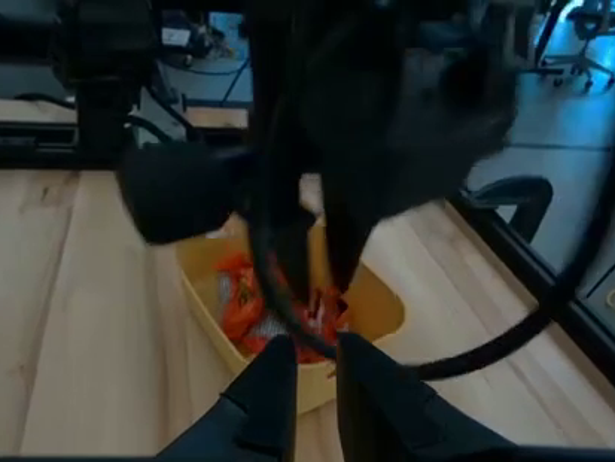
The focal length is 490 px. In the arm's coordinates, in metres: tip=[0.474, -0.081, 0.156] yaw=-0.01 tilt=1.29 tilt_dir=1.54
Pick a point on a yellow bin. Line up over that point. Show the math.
Yellow bin: pixel (375, 312)
Going straight down, the gripper lands: below the picture
Offset right in the picture ≈ 0.076 m
Offset up in the picture ≈ 0.156 m
Picture right, in the arm's axes = (cos(yaw), sin(yaw)) = (cos(-0.01), sin(-0.01)) = (1.000, -0.010)
Picture up, in the arm's axes = (-sin(yaw), cos(yaw)) = (0.010, 1.000)
Move = offset right * picture right + offset up * picture up = 0.076 * (1.000, -0.010) + 0.156 * (0.010, 1.000) = (0.078, 0.155) m
Goal = tip + move = (0.474, -0.081) + (0.078, 0.155) = (0.552, 0.074) m
Distance to move = sqrt(0.078^2 + 0.155^2) = 0.174 m
Lined up before the move (within 0.02 m)? 0.174 >= 0.02, so no
